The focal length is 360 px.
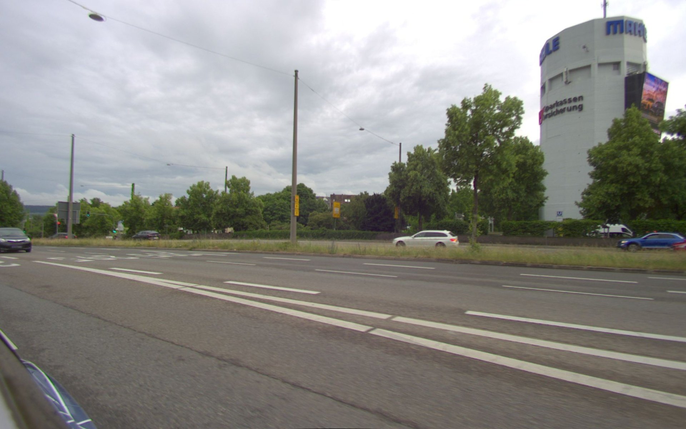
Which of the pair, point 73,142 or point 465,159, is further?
point 73,142

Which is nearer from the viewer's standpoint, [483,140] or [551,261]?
[551,261]

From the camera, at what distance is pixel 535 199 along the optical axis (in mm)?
37422

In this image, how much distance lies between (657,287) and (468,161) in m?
9.46

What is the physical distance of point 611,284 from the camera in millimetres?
9286

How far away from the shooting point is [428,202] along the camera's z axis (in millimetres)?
40967

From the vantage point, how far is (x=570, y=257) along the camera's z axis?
15789mm

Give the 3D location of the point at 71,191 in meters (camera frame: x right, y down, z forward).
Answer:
(-29.60, -2.38, 39.66)

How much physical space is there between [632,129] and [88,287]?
140ft

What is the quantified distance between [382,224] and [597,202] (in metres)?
21.5

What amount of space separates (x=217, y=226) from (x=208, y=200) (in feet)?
26.2

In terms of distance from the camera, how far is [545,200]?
3808 centimetres

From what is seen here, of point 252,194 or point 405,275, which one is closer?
point 405,275

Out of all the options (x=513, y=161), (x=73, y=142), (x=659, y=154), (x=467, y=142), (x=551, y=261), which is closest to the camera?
(x=551, y=261)

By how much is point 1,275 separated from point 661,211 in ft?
150

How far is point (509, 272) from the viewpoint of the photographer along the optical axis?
40.0 feet

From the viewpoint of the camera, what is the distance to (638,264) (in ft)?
45.3

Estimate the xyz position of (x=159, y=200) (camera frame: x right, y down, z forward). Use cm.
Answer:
(-3314, -224, 6618)

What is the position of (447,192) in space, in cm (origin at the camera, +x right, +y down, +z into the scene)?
(1302, -245, 4216)

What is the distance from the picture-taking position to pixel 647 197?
31.0 m

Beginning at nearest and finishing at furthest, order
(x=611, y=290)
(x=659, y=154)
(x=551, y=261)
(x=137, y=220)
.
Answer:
(x=611, y=290) < (x=551, y=261) < (x=659, y=154) < (x=137, y=220)

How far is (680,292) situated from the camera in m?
8.10

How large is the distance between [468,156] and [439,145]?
73.3 inches
